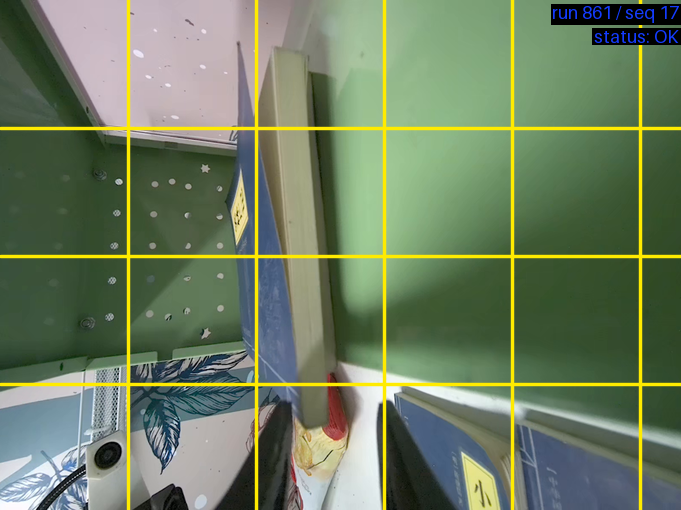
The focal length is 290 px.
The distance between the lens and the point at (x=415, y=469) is 6.6 cm.
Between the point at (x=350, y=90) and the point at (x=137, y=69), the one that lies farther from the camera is the point at (x=137, y=69).
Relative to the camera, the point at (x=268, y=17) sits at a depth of 36.7 cm.
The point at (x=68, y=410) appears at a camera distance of 51.9 cm.
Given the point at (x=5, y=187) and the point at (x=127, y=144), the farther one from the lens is the point at (x=127, y=144).
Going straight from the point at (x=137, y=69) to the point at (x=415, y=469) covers 58.8 cm.
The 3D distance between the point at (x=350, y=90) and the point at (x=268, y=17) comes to 37.5 cm.
